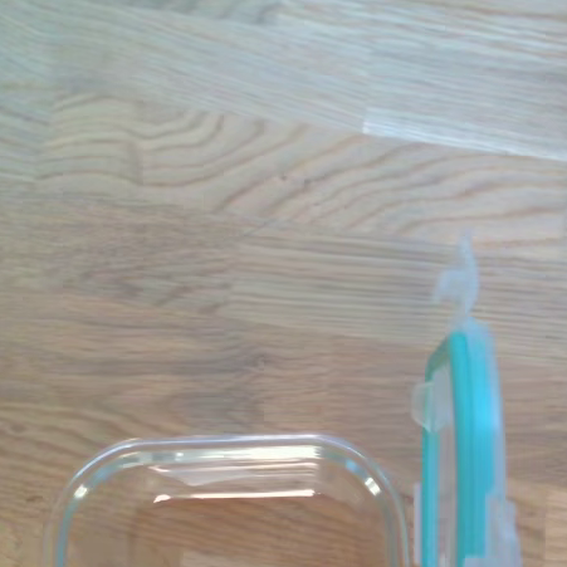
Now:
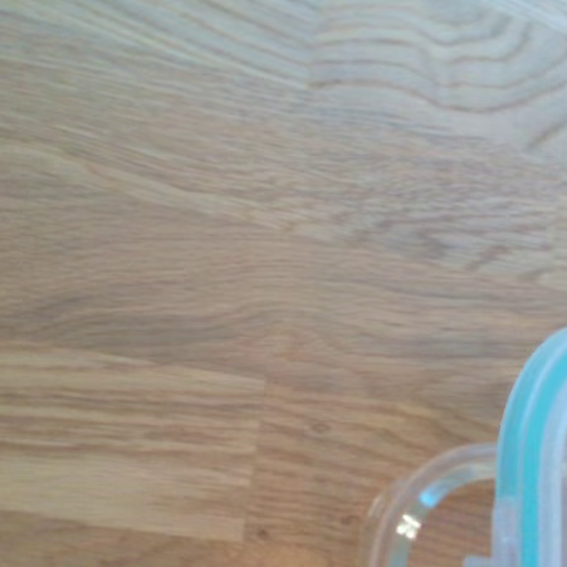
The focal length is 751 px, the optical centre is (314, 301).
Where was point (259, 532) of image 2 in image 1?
out of view
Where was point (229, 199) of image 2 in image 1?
out of view
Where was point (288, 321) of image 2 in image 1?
[1, 349]
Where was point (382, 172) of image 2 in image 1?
[89, 236]
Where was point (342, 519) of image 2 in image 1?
[28, 498]
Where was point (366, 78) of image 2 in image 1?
[82, 169]
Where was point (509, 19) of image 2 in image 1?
[206, 113]
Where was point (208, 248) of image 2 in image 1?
out of view
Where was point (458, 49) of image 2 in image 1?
[160, 141]
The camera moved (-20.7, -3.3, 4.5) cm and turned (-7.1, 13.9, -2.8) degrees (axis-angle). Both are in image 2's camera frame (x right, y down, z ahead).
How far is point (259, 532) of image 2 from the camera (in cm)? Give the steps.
In image 1: out of view, so can't triangulate
Depth ≈ 23.7 cm
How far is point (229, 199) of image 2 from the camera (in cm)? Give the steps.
In image 1: out of view, so can't triangulate
Depth ≈ 25.0 cm
